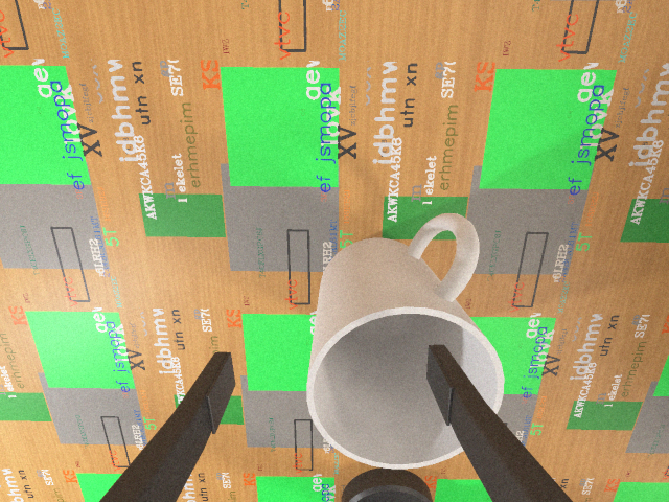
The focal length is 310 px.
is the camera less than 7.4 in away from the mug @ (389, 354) no
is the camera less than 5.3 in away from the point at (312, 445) no
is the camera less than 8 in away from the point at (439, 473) no
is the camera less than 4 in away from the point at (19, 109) no
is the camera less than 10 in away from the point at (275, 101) yes
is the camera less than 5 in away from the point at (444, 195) no
